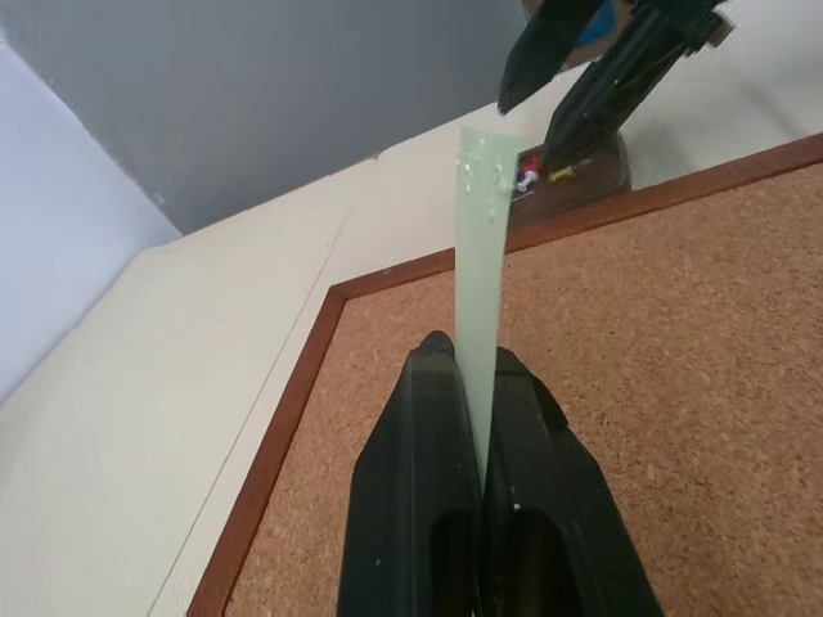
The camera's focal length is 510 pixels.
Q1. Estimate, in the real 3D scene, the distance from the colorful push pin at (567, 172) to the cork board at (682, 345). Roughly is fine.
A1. 0.14 m.

